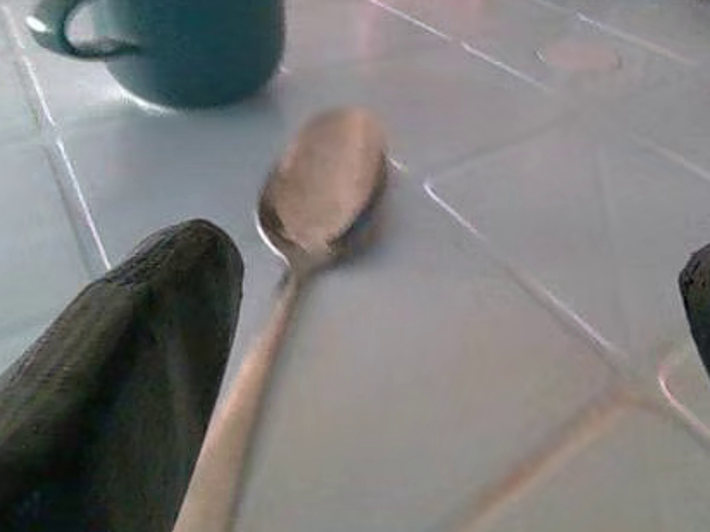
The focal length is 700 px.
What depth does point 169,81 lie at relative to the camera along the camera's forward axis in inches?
10.62

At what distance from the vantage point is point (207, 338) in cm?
9.1

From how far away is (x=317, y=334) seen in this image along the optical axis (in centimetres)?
17.0

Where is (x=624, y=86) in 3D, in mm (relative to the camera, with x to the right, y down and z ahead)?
(128, -85, 317)

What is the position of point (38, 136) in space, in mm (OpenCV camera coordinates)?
(-113, -47, 255)

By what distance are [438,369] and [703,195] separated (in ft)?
0.44

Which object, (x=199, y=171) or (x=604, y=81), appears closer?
(x=199, y=171)

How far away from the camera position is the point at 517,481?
0.14 metres

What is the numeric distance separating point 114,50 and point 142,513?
8.90 inches

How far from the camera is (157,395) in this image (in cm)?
7.6

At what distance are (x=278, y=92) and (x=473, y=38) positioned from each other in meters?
0.13

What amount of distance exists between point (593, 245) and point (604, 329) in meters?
0.04

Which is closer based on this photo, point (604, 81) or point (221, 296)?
point (221, 296)

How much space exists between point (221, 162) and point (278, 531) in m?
0.14

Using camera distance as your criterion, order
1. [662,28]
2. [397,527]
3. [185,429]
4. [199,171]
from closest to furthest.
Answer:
[185,429], [397,527], [199,171], [662,28]

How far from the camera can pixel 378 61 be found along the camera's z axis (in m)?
0.34

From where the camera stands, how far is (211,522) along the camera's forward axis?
12.9cm

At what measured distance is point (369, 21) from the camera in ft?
1.29

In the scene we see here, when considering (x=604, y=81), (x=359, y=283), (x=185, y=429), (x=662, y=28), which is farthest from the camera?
(x=662, y=28)

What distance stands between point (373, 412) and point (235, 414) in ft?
0.09

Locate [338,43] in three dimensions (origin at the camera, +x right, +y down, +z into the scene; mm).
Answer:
(-8, -116, 356)

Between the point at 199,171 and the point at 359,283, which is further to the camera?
the point at 199,171

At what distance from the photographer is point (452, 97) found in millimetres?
298
